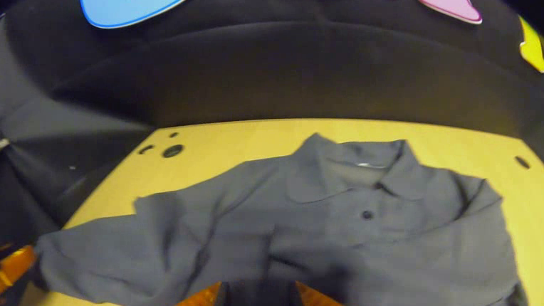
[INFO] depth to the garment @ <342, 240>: 23.6 centimeters.
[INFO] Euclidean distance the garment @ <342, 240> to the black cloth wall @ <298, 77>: 34.4 centimeters.
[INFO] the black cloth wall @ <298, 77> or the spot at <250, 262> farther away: The black cloth wall @ <298, 77>.
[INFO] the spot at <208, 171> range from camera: 39.1 centimeters.
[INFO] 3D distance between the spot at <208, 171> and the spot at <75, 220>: 32.0 centimeters.
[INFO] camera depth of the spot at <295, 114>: 51.2 centimeters.
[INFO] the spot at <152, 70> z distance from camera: 41.5 centimeters.
